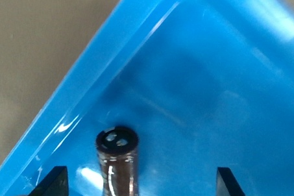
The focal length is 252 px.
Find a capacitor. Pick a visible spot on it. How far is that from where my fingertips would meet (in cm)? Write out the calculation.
Where the fingertips would meet: pixel (142, 180), depth ≈ 16.4 cm
Capacitor: pixel (118, 168), depth ≈ 16.2 cm
Ahead = object depth − fingertip depth = 16.2 − 16.4 = -0.2 cm
Right of the fingertips ≈ -1.5 cm
Down from the fingertips ≈ -0.9 cm
Distance = √(ahead² + right² + down²) = √((-0.2)² + (-1.5)² + (-0.9)²) = 1.8 cm
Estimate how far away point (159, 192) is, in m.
0.208
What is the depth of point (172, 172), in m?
0.194
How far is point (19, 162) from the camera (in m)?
0.164
